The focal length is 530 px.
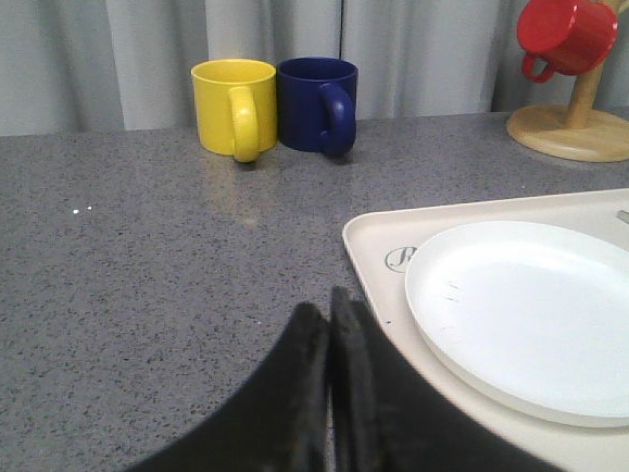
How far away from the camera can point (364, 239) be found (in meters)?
0.437

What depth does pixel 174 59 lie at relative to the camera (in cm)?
60.5

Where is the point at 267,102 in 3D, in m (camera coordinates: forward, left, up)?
(0.558, 0.049, 0.140)

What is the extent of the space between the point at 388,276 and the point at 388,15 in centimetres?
35.5

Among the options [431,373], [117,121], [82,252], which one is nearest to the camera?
[431,373]

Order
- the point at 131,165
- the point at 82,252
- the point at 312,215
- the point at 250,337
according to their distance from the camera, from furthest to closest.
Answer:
the point at 131,165 → the point at 312,215 → the point at 82,252 → the point at 250,337

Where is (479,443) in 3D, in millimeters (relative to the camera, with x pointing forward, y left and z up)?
(67, -21, -26)

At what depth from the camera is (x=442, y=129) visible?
63.9 cm

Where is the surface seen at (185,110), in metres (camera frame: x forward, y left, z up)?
(0.641, 0.155, 0.151)

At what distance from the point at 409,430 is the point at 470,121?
64.4cm

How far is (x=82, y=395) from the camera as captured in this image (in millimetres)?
308

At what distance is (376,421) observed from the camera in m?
0.073

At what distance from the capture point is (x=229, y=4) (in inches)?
22.37

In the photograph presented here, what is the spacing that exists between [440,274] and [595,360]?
11.3 centimetres

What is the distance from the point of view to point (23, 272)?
40.0 cm

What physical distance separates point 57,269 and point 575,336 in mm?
365

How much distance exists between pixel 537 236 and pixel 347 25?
0.331m

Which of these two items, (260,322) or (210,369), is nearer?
(210,369)

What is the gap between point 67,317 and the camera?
14.17 inches

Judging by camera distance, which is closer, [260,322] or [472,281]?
[260,322]

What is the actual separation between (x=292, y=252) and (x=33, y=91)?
378 millimetres

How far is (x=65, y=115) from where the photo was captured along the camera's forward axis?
619mm

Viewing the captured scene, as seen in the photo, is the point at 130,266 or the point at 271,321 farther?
the point at 130,266
